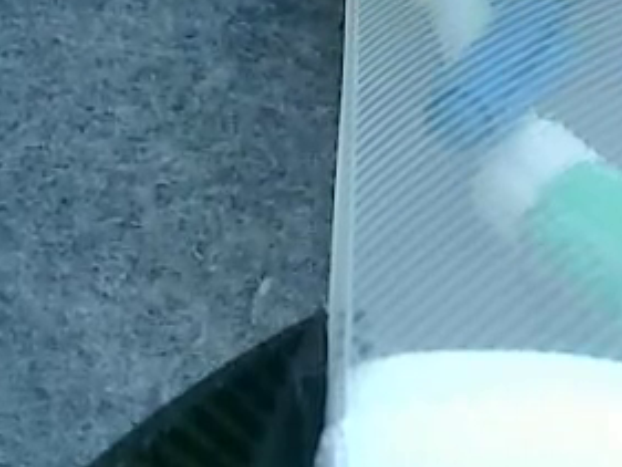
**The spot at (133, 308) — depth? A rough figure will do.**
27 centimetres

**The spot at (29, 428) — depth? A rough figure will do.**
28 centimetres

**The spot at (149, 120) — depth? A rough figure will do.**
27 centimetres

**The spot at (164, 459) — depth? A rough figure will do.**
10 centimetres

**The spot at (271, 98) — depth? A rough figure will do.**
26 centimetres

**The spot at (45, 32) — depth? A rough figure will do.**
27 centimetres

